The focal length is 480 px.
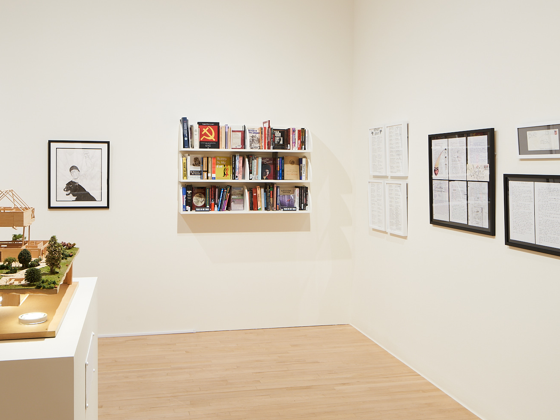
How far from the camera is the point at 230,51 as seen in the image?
451 centimetres

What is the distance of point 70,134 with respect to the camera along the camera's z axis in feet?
13.7

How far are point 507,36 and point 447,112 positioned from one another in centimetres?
67

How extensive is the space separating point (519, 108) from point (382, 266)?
1959 millimetres

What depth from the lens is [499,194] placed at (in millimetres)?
2948

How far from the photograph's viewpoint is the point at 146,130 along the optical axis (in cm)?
434

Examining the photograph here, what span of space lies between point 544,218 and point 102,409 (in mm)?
2774

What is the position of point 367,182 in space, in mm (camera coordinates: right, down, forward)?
(816, -264, 4566)

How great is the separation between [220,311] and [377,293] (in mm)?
1471

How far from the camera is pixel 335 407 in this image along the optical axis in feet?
10.2

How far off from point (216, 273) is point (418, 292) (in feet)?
6.04

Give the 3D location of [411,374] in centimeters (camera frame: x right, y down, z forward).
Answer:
(98, 123, 372)

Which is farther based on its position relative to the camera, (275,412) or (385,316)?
(385,316)

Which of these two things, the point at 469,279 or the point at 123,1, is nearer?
the point at 469,279

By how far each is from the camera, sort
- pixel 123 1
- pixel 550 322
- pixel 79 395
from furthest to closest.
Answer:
pixel 123 1, pixel 550 322, pixel 79 395

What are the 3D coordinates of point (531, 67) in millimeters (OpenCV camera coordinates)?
(1369, -781, 2687)

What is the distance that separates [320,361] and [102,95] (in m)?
2.96

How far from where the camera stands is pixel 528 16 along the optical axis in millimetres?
2711

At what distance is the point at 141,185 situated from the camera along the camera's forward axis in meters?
4.36

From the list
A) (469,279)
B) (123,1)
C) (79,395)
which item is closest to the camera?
(79,395)

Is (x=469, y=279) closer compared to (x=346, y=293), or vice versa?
(x=469, y=279)

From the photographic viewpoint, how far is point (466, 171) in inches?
126

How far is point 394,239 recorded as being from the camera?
4.13m
